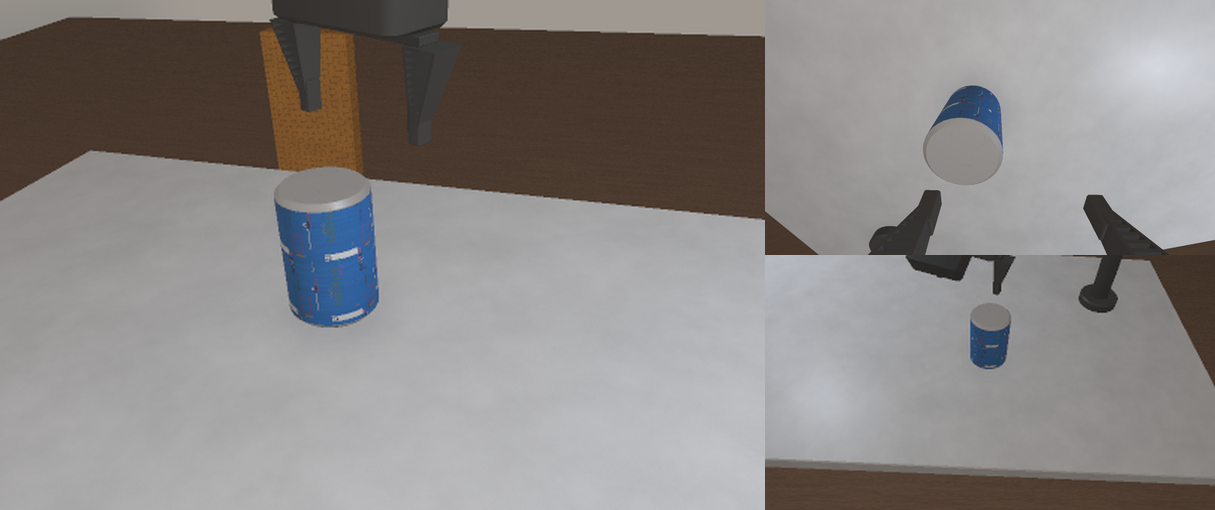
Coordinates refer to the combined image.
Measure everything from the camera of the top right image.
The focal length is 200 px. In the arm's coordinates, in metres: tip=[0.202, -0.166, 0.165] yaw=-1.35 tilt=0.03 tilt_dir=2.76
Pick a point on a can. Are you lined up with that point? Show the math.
Can: at (966, 137)
Where the gripper would land: (1004, 107)
Gap right in the picture ≈ -0.037 m
Gap up in the picture ≈ 0.013 m (as if seen from straight overhead; perspective puts the point's pixel below the landing spot)
Picture right, in the arm's axes = (cos(yaw), sin(yaw)) = (cos(-1.35), sin(-1.35)) = (0.219, -0.976)
Picture up, in the arm's axes = (-sin(yaw), cos(yaw)) = (0.976, 0.219)
Move = gap right × picture right + gap up × picture up = -0.037 × (0.219, -0.976) + 0.013 × (0.976, 0.219) = (0.005, 0.039) m
Goal = tip + move = (0.202, -0.166) + (0.005, 0.039) = (0.207, -0.127) m
Distance to move = √(0.005² + 0.039²) = 0.039 m
Lined up (within 0.02 m)? 0.039 ≥ 0.02, so no
